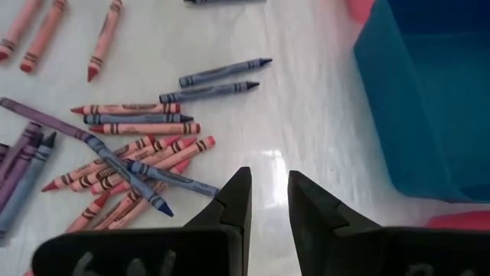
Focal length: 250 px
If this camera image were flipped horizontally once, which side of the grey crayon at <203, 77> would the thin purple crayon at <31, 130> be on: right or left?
right

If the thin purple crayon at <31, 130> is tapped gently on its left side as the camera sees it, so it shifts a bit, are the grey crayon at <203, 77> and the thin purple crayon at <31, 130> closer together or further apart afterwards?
closer together

